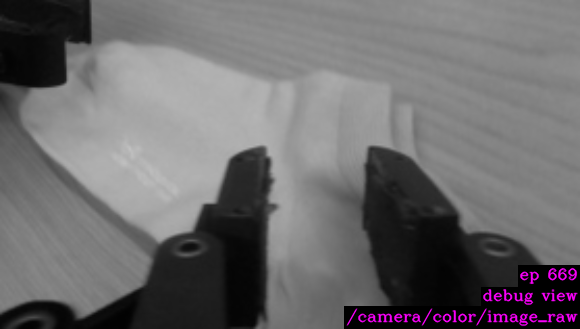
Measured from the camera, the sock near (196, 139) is 16 centimeters away.
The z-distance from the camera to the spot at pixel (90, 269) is 15 centimeters.
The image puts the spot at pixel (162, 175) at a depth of 16 centimeters.
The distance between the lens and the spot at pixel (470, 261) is 7 centimeters.
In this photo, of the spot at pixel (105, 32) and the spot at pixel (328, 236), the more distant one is the spot at pixel (105, 32).
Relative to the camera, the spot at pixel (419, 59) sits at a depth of 17 centimeters.
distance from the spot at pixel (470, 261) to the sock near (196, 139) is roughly 12 centimeters
